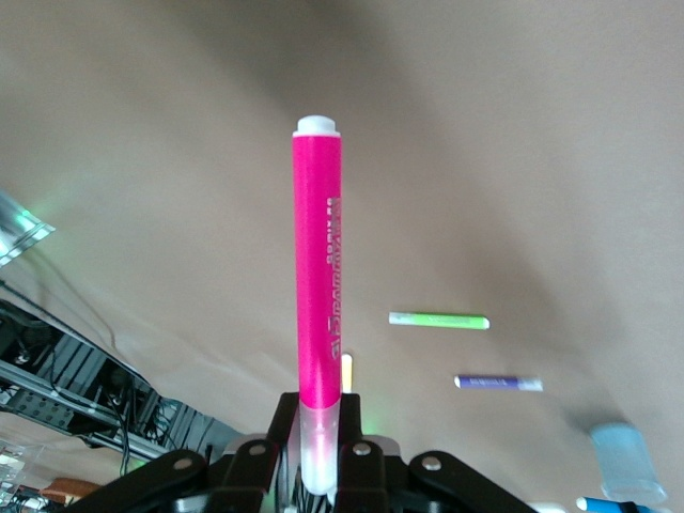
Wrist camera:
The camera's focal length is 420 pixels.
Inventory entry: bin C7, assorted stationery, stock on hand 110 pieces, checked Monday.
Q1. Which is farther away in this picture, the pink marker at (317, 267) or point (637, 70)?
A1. point (637, 70)

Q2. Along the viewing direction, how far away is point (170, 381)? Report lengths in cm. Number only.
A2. 86.6

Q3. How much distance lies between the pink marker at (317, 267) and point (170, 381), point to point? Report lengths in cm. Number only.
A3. 85.6

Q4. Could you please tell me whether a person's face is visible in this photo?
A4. No, there isn't one.

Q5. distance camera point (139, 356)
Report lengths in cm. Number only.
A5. 79.7

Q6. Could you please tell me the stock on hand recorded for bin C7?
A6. The stock on hand recorded for bin C7 is 110 pieces.

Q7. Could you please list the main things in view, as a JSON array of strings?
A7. ["pink marker", "green marker", "purple marker", "blue marker", "translucent light-blue cup", "black gripper", "cables", "metal framework"]

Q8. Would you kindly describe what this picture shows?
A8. A black gripper holds a bright pink marker upright, with other coloured markers and a translucent light-blue cup on a pale surface behind it, and cables and metal framework to the left.

